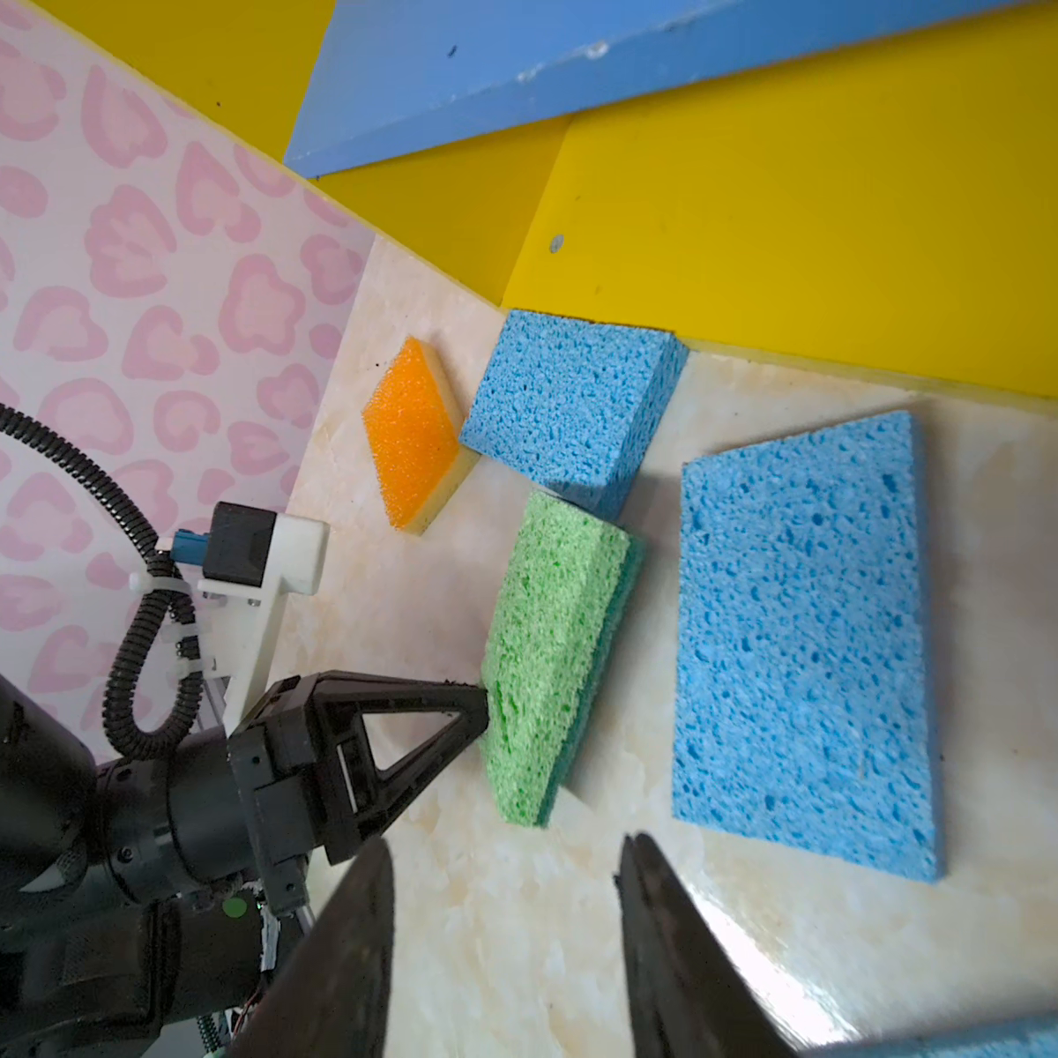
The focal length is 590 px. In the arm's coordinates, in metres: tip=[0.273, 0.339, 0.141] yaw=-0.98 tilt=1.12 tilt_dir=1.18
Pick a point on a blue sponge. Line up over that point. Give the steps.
Blue sponge: pixel (804, 747)
Spot straight below the gripper: (815, 830)
Offset right in the image: about 0.001 m
Offset up in the image: about 0.021 m
Image right, in the arm's axes = (cos(yaw), sin(yaw)) = (cos(-0.98), sin(-0.98)) = (0.557, -0.830)
Image up, in the arm's axes = (-sin(yaw), cos(yaw)) = (0.830, 0.557)
Move = offset right * image right + offset up * image up = 0.001 * (0.557, -0.830) + 0.021 * (0.830, 0.557) = (0.018, 0.011) m
Goal = tip + move = (0.273, 0.339) + (0.018, 0.011) = (0.291, 0.350) m
Distance to move = sqrt(0.018^2 + 0.011^2) = 0.021 m
Lined up before moving (within 0.02 m)? 0.021 >= 0.02, so no
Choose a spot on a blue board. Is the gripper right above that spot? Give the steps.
Blue board: pixel (428, 71)
Spot straight below the gripper: (815, 830)
Offset right in the image: about -0.009 m
Offset up in the image: about 0.176 m
Image right, in the arm's axes = (cos(yaw), sin(yaw)) = (cos(-0.98), sin(-0.98)) = (0.557, -0.830)
Image up, in the arm's axes = (-sin(yaw), cos(yaw)) = (0.830, 0.557)
Move = offset right * image right + offset up * image up = -0.009 * (0.557, -0.830) + 0.176 * (0.830, 0.557) = (0.141, 0.106) m
Goal = tip + move = (0.273, 0.339) + (0.141, 0.106) = (0.414, 0.445) m
Distance to move = sqrt(0.141^2 + 0.106^2) = 0.176 m
Lined up (within 0.02 m)? 0.176 >= 0.02, so no
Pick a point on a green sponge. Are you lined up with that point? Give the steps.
Green sponge: pixel (575, 560)
Spot straight below the gripper: (815, 830)
Offset right in the image: about -0.066 m
Offset up in the image: about 0.089 m
Image right, in the arm's axes = (cos(yaw), sin(yaw)) = (cos(-0.98), sin(-0.98)) = (0.557, -0.830)
Image up, in the arm's axes = (-sin(yaw), cos(yaw)) = (0.830, 0.557)
Move = offset right * image right + offset up * image up = -0.066 * (0.557, -0.830) + 0.089 * (0.830, 0.557) = (0.037, 0.104) m
Goal = tip + move = (0.273, 0.339) + (0.037, 0.104) = (0.310, 0.443) m
Distance to move = sqrt(0.037^2 + 0.104^2) = 0.110 m
Lined up (within 0.02 m)? 0.110 >= 0.02, so no
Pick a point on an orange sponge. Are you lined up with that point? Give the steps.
Orange sponge: pixel (411, 416)
Spot straight below the gripper: (815, 830)
Offset right in the image: about -0.206 m
Offset up in the image: about 0.220 m
Image right, in the arm's axes = (cos(yaw), sin(yaw)) = (cos(-0.98), sin(-0.98)) = (0.557, -0.830)
Image up, in the arm's axes = (-sin(yaw), cos(yaw)) = (0.830, 0.557)
Move = offset right * image right + offset up * image up = -0.206 * (0.557, -0.830) + 0.220 * (0.830, 0.557) = (0.068, 0.294) m
Goal = tip + move = (0.273, 0.339) + (0.068, 0.294) = (0.341, 0.633) m
Distance to move = sqrt(0.068^2 + 0.294^2) = 0.302 m
Lined up (within 0.02 m)? 0.302 >= 0.02, so no
